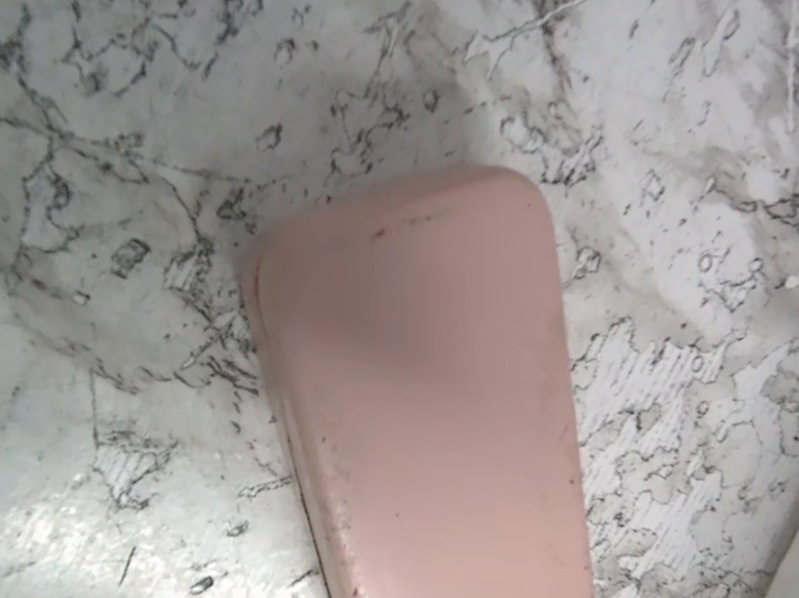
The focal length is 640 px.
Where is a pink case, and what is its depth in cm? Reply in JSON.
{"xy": [405, 286], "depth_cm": 12.9}
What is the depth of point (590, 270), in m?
0.182
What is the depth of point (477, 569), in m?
0.153
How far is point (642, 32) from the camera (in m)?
0.167
